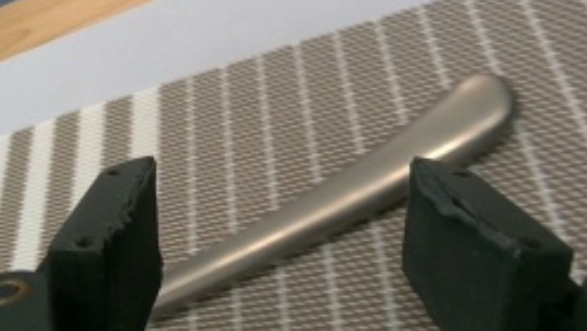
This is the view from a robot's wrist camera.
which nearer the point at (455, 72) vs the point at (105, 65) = the point at (455, 72)
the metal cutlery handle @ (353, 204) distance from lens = 0.132 meters
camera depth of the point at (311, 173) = 0.143 meters
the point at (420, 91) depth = 0.144 meters
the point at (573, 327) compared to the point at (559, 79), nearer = the point at (573, 327)
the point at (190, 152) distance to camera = 0.159 meters
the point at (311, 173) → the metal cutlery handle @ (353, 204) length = 0.017 meters
